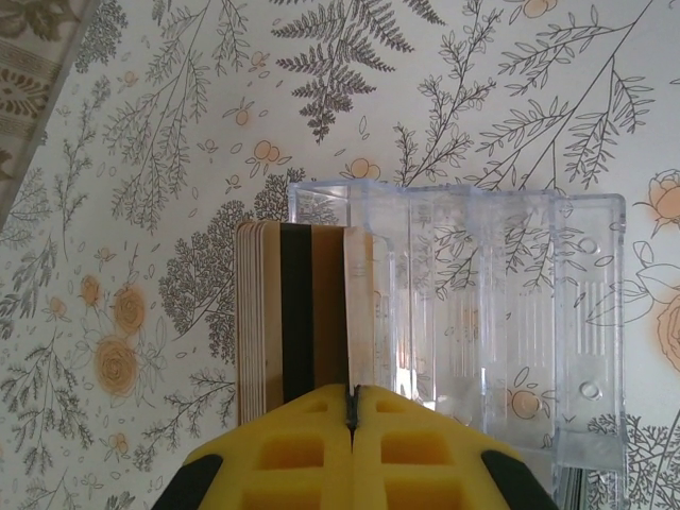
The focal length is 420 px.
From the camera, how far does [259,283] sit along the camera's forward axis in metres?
0.098

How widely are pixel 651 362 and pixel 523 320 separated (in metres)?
0.051

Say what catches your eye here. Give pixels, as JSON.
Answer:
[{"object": "clear box", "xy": [510, 320]}]

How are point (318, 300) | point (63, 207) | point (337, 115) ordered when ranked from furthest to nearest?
point (63, 207)
point (337, 115)
point (318, 300)

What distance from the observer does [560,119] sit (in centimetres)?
17.8

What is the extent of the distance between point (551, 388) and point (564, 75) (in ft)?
0.447

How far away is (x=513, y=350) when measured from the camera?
0.187 meters

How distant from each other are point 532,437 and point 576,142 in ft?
0.429

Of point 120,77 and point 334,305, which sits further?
point 120,77

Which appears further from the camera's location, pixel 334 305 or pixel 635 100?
pixel 635 100

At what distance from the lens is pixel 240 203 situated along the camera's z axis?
0.240m

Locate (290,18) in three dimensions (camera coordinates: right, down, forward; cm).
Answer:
(-2.9, -13.1, 22.7)

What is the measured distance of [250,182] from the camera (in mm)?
237

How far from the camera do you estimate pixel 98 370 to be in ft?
0.936

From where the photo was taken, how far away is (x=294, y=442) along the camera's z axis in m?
0.071

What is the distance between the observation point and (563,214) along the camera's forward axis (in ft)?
0.586

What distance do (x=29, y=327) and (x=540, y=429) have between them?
354 mm

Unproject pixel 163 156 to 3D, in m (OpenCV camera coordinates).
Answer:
(-0.115, -0.063, 0.261)
